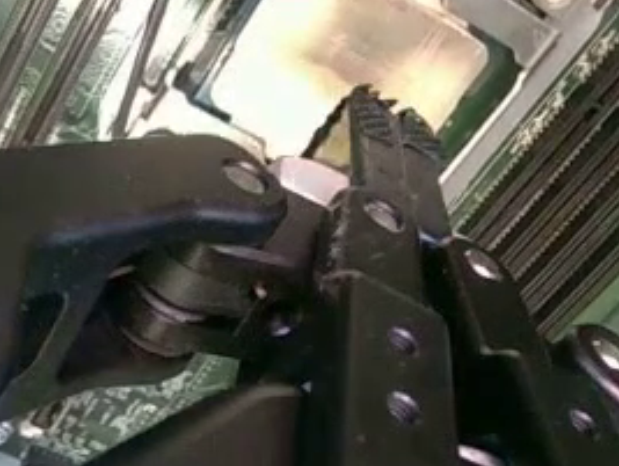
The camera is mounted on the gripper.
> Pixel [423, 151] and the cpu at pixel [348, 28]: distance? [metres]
0.031
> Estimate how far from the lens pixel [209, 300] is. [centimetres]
11.0
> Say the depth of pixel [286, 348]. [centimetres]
10.3
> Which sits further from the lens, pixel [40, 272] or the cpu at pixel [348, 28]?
cpu at pixel [348, 28]
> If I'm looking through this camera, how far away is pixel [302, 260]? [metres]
0.117
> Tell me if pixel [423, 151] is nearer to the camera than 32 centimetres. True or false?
True
